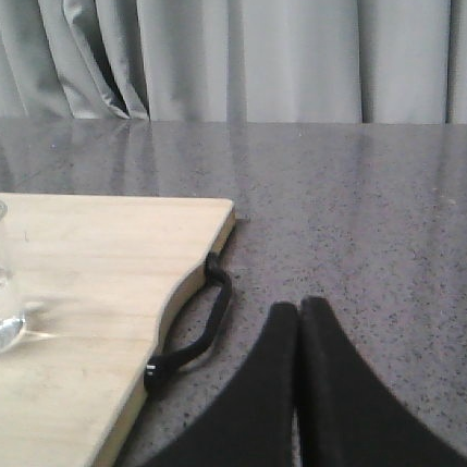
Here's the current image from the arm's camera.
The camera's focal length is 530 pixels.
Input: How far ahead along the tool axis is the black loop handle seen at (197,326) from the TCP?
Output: ~5.8 in
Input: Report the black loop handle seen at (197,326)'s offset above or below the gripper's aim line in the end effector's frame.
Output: 3.8 in down
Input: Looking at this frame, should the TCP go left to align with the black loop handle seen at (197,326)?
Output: yep
